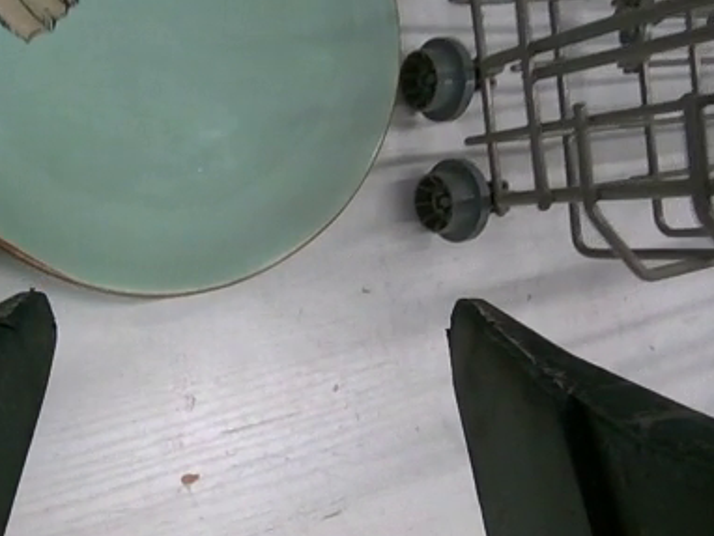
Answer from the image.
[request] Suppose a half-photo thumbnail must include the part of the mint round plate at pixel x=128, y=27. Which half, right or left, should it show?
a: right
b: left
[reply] b
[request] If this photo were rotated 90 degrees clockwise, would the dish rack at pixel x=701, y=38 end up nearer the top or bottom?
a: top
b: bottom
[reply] b
